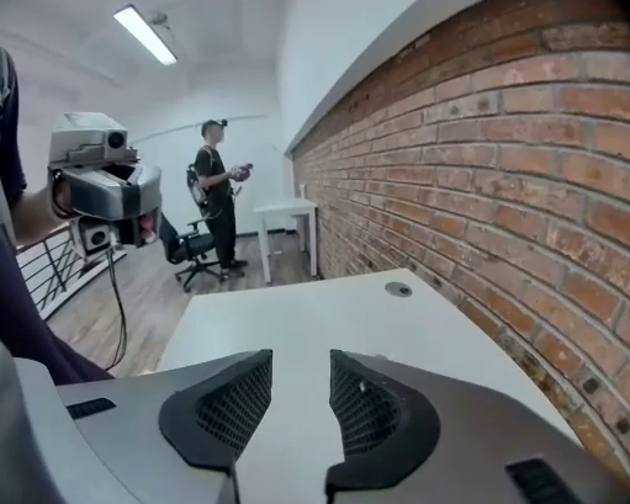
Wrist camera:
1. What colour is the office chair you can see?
The office chair is black.
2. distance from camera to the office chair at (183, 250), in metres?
1.60 metres
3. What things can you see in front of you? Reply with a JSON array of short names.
["table", "desk", "office chair", "person", "wall", "ceiling light", "railing", "handheld gripper device"]
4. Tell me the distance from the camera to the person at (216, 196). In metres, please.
1.59 metres
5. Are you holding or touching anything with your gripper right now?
No, nothing is held between my gripper's jaws.
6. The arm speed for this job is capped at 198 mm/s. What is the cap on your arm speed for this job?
My arm speed is capped at 198 mm/s.
